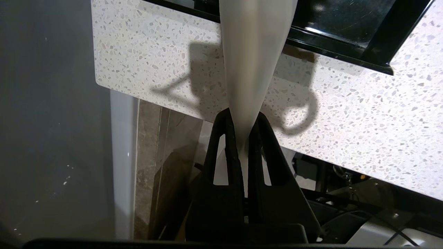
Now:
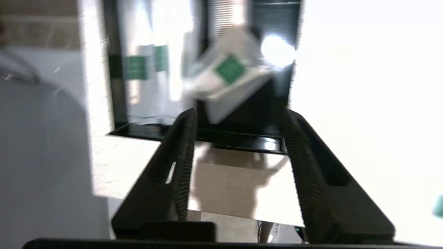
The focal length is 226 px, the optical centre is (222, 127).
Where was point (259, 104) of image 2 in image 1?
out of view
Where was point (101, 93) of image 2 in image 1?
out of view
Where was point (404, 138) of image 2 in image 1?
out of view
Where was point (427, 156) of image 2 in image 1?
out of view
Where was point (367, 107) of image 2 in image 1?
out of view
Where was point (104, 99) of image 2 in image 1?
out of view
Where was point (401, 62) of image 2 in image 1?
out of view
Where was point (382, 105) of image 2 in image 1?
out of view
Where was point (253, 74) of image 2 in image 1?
out of view
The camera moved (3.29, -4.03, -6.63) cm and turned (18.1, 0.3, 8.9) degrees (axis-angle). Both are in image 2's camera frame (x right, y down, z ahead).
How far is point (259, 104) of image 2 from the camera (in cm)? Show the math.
Same point in image 1: out of view, so can't triangulate
Depth ≈ 26.8 cm
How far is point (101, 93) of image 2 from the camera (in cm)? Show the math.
Same point in image 1: out of view, so can't triangulate
Depth ≈ 29.9 cm
